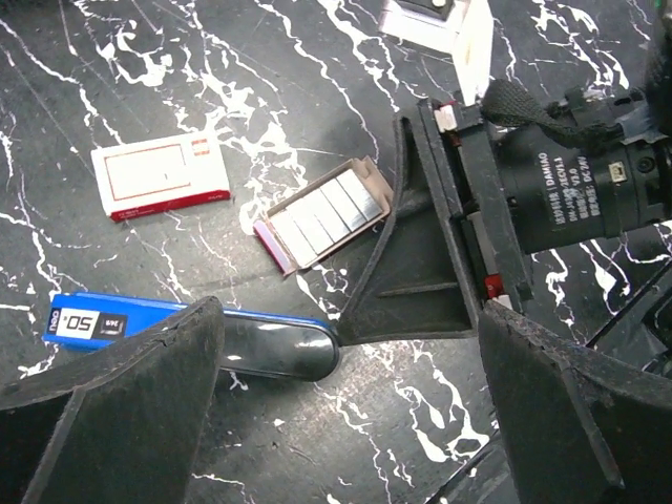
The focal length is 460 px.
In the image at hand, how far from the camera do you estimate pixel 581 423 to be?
0.080 meters

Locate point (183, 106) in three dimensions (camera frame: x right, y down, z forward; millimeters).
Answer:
(-95, -90, 287)

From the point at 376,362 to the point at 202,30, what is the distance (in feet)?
0.790

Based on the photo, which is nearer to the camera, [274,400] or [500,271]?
[500,271]

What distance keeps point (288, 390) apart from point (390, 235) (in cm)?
12.3

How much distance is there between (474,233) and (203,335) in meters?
0.117

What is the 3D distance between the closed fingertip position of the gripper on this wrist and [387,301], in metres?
0.072

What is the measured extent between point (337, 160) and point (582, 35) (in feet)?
0.776

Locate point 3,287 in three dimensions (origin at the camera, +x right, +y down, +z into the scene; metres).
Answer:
(-0.180, 0.019, 0.253)

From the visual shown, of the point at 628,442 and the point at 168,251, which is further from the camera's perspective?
the point at 168,251

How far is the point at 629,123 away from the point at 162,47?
0.873 ft

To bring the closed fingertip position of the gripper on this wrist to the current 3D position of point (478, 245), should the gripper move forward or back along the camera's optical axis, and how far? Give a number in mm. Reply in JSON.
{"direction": "forward", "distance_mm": 42}

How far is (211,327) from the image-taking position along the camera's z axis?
0.140 meters

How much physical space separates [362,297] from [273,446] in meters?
0.112

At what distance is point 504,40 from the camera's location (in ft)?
1.122

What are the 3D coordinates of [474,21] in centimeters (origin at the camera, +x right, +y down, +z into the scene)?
(6.0, -9.9, 19.2)

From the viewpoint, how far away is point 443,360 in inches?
11.48

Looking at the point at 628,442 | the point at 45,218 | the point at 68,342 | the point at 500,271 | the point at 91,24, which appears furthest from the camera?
the point at 91,24

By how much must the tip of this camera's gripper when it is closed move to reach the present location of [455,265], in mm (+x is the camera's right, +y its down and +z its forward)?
(44, -14, 36)

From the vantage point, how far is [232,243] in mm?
279

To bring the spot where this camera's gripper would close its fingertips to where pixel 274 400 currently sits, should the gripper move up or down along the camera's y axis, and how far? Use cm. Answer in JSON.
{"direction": "down", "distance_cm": 6.9}

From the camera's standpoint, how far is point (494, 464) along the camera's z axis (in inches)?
11.16

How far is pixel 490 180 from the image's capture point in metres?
0.172

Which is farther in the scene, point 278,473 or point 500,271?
point 278,473

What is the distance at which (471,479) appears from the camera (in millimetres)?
283

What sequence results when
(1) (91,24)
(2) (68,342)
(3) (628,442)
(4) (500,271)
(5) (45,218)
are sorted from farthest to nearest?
(1) (91,24)
(5) (45,218)
(2) (68,342)
(4) (500,271)
(3) (628,442)

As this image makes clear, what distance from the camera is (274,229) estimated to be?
0.279 meters
